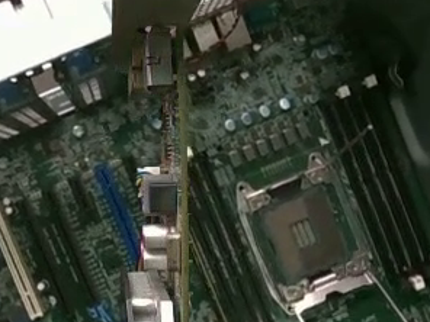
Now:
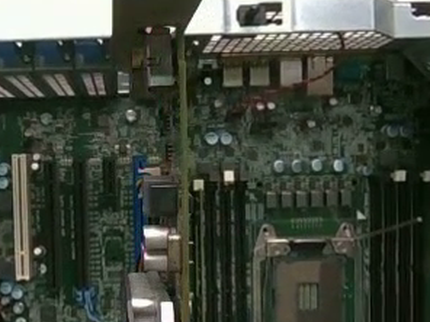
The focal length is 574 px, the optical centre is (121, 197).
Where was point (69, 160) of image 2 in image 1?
[38, 192]
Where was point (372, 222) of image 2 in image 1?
[337, 143]
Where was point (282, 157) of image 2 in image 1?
[230, 115]
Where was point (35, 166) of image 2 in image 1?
[9, 210]
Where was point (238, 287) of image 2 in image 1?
[236, 249]
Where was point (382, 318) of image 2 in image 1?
[380, 227]
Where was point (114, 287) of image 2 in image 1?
[123, 293]
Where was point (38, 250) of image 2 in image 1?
[41, 285]
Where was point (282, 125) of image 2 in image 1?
[219, 86]
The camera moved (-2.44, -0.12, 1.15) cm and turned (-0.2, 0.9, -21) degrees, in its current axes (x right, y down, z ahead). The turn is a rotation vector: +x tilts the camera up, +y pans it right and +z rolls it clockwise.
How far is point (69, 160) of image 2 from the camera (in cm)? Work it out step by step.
Match in image 1: (38, 192)
Lens distortion: small
Corrected for the turn = (38, 192) rotated by (0.2, -0.9, 21) degrees = (37, 159)
Shift in x = 37 - 69 = -32 px
Pixels from centre = 37 - 121 = -84 px
Depth = (focal length · move right - pixels from centre · move ahead) / shift = (574 · (-2.44) - (-84) · 1.15) / (-32) = (-1400.56 - (-96.6)) / (-32) = -1303.96 / (-32) = 40.7 cm
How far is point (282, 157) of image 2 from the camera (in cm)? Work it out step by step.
Match in image 1: (230, 115)
Lens distortion: small
Corrected for the turn = (230, 115) rotated by (0.2, -0.9, 21) degrees = (243, 156)
Shift in x = 243 - 282 = -39 px
Pixels from centre = 243 - 121 = 122 px
Depth = (focal length · move right - pixels from centre · move ahead) / shift = (574 · (-2.44) - 122 · 1.15) / (-39) = (-1400.56 - 140.3) / (-39) = -1540.86 / (-39) = 39.5 cm
